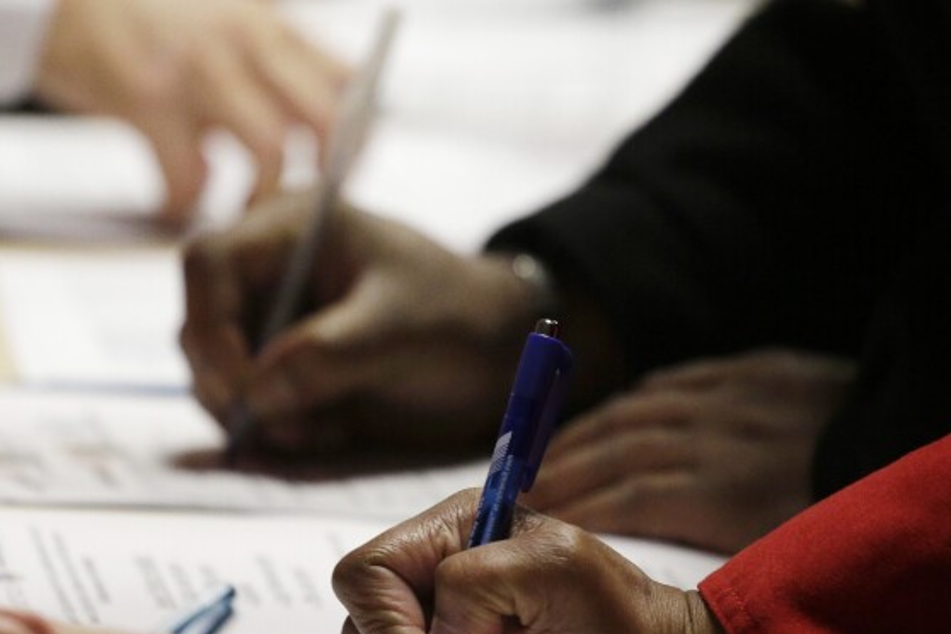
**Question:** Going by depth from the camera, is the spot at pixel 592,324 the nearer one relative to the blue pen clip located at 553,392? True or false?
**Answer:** false

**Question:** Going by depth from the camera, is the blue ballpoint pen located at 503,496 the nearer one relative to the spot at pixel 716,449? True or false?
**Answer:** true

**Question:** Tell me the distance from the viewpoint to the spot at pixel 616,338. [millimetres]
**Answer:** about 1312 mm

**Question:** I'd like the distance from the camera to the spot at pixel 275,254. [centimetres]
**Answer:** about 129.3 cm

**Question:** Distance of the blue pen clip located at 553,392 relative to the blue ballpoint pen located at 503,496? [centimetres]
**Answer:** about 3.3 cm

